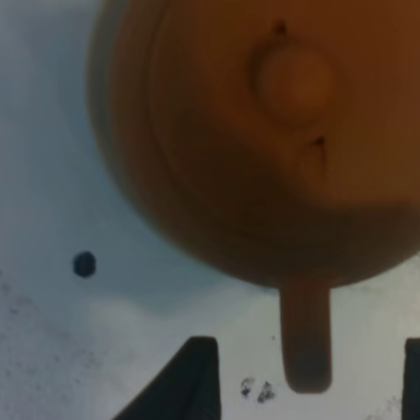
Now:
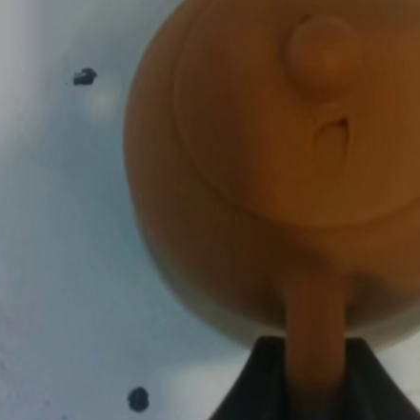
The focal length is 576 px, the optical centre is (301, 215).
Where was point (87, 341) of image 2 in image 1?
[34, 195]
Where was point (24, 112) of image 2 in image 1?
out of view
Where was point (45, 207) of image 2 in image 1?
[1, 40]
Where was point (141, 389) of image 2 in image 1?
[88, 253]
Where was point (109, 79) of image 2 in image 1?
out of view
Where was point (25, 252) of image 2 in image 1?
out of view
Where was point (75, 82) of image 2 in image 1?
out of view
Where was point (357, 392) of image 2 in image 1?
on the gripper
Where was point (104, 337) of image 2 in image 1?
[53, 194]
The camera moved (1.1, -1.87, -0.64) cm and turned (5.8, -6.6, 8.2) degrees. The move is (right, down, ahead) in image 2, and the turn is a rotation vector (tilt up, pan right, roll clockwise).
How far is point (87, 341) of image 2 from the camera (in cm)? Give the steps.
Match in image 1: (34, 195)
Lens distortion: small
Corrected for the turn = (34, 195) rotated by (-5.8, 6.6, -8.2) degrees = (114, 285)
Disparity in y = 285 − 341 = -56 px
Pixels from centre = 285 − 215 = 70 px
Depth = (focal length × move down − pixels from centre × move ahead) / disparity = (576 × (-1.87) − 70 × (-0.64)) / (-56) = (-1077.12 − (-44.8)) / (-56) = -1032.32 / (-56) = 18.4 cm
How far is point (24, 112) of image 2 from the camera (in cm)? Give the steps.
Match in image 1: out of view, so can't triangulate
Depth by eye ≈ 18.6 cm
